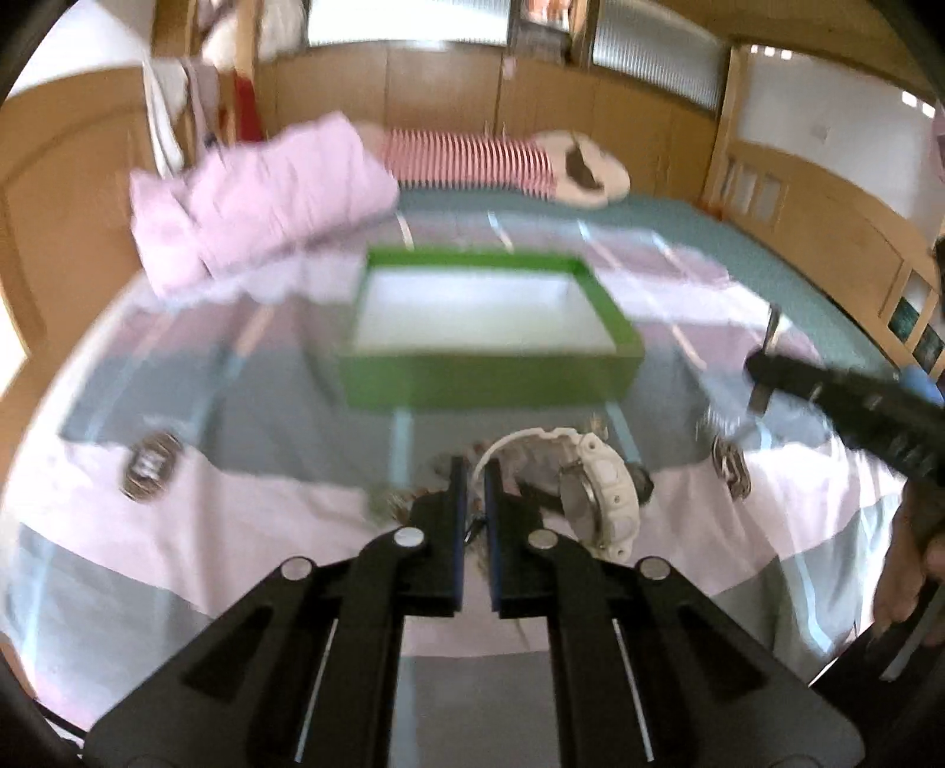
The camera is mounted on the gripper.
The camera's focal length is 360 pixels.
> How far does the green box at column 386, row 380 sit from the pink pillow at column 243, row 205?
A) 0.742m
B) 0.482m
B
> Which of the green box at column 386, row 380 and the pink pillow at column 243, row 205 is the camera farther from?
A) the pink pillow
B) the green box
A
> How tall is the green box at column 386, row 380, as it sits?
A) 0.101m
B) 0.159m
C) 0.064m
C
